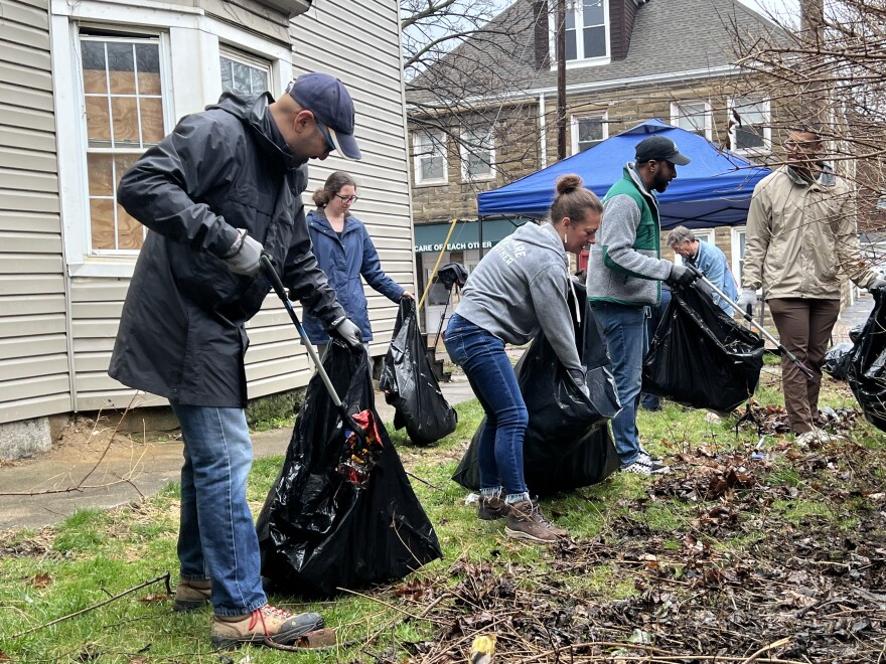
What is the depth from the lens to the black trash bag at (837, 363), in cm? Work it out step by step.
Edge pixels: (846, 341), (838, 380)
Physical size across the view: about 29.4 cm
Size in the image = sqrt((846 - 838)^2 + (380 - 341)^2) = 40 px
Focal length: about 880 px
Distance = focal length * physical size / size in the image = 880 * 29.4 / 40 = 646.8 cm
